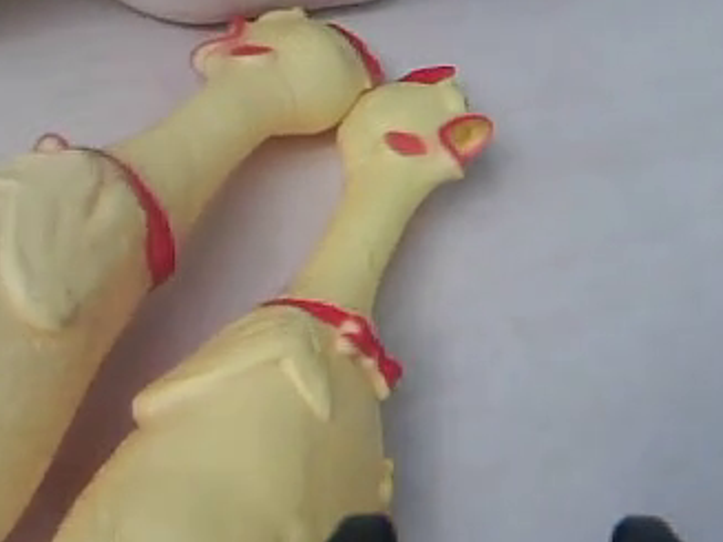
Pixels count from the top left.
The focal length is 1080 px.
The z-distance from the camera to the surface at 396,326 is 0.409 meters.
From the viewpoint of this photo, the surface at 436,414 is 0.396 meters away.
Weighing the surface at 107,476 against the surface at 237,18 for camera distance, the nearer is the surface at 107,476.
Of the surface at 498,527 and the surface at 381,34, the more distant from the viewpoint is the surface at 381,34.
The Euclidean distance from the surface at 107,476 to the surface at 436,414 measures 0.146 meters.
